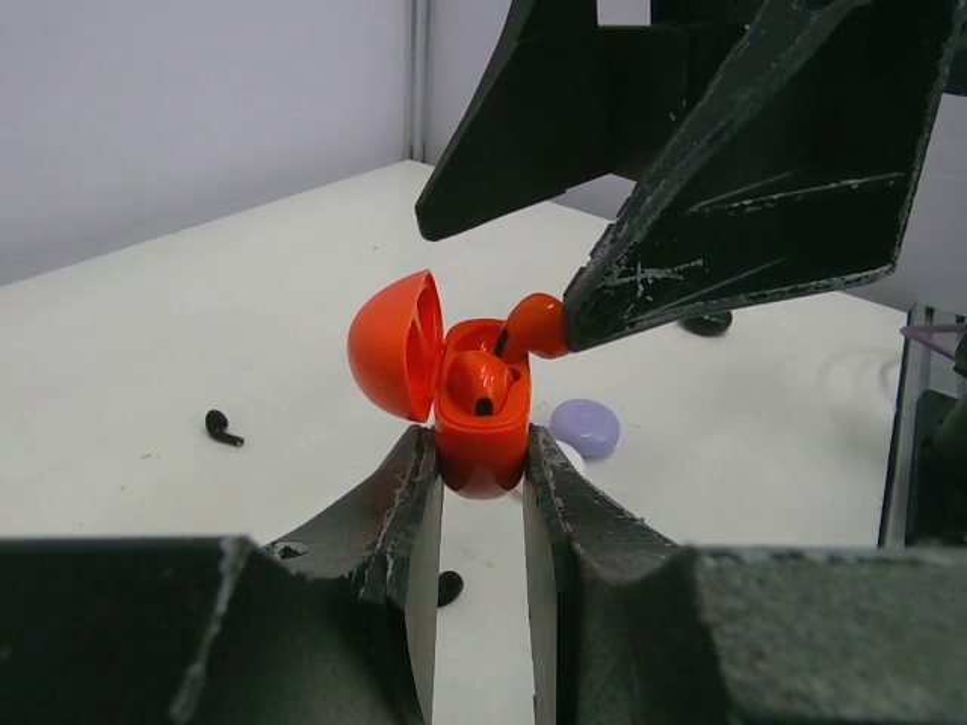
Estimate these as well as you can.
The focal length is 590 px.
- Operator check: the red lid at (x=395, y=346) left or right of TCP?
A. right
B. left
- B.
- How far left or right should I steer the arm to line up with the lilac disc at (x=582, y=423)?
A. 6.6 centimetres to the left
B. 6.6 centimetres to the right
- B.
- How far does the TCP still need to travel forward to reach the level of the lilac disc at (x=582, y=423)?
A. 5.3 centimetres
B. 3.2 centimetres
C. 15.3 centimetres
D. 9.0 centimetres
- C.
